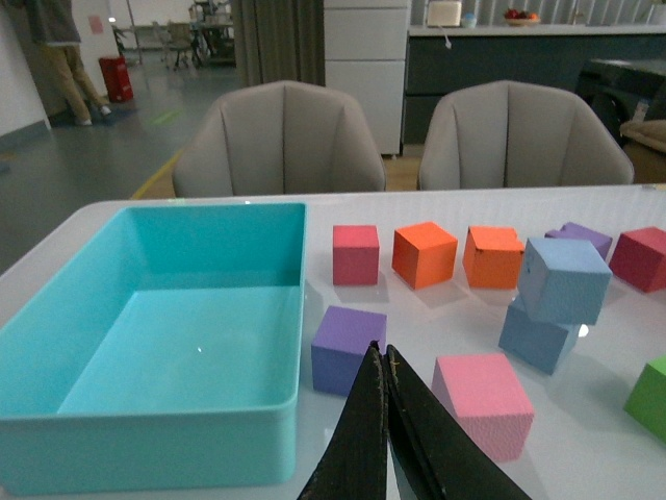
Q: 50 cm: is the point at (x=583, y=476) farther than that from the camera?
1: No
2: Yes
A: 1
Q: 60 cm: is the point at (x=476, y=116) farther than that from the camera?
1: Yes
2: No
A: 1
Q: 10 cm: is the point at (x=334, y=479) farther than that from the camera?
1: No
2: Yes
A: 1
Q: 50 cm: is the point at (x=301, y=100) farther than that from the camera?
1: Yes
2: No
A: 1
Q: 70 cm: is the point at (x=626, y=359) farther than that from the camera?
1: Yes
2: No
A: 2
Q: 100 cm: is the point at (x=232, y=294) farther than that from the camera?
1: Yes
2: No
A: 2
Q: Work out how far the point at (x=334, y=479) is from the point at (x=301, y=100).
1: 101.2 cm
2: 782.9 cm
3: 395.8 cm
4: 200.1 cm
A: 1
